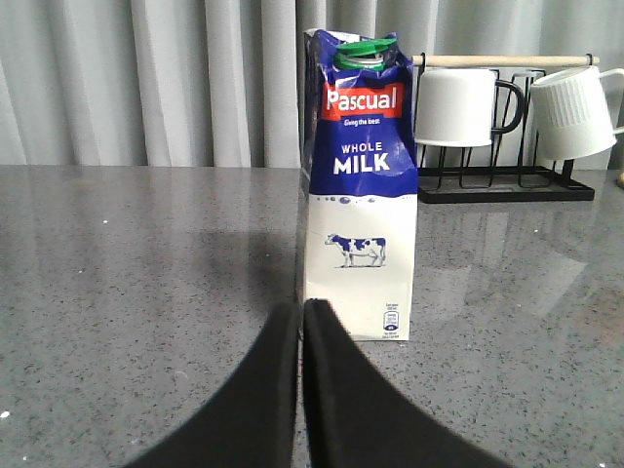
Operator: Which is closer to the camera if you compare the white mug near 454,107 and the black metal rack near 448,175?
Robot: the white mug
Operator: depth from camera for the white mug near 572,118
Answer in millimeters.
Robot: approximately 568 mm
